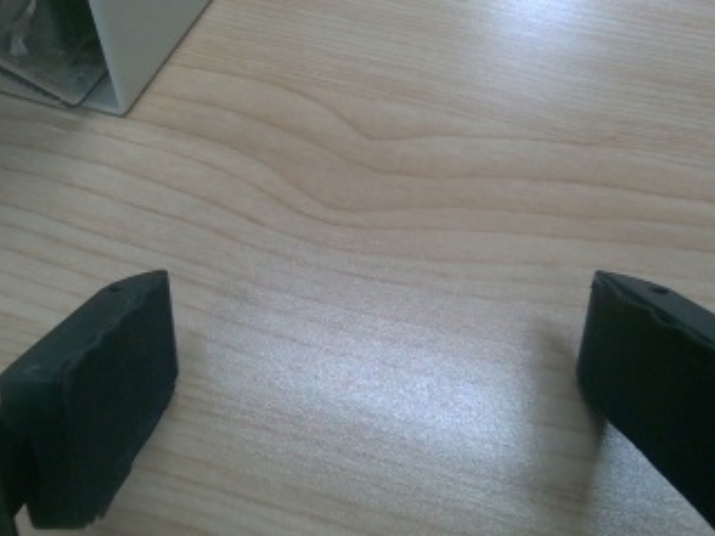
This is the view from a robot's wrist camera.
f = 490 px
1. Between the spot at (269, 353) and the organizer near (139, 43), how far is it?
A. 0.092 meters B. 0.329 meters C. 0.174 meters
A
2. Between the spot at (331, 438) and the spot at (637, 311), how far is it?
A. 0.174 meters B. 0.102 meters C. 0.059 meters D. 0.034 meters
C
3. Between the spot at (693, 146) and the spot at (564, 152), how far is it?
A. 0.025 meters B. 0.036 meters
B
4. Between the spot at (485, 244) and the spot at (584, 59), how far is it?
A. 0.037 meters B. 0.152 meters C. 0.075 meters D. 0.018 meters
C
